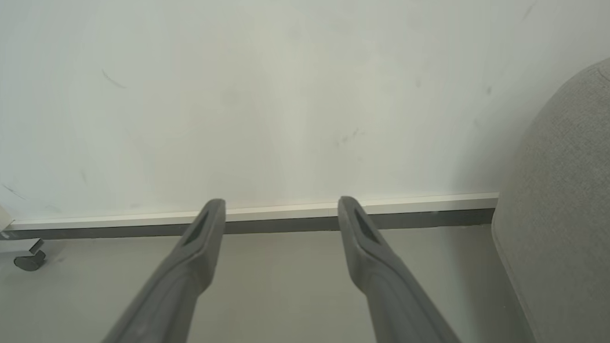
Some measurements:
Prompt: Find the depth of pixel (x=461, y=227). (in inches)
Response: ~19.9 inches

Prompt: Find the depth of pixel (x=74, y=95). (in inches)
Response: ~17.6 inches

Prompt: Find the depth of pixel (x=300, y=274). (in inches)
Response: ~20.0 inches

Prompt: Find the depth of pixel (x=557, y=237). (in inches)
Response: ~9.5 inches

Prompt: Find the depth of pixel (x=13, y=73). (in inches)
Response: ~17.0 inches

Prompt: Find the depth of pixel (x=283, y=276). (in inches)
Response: ~20.1 inches

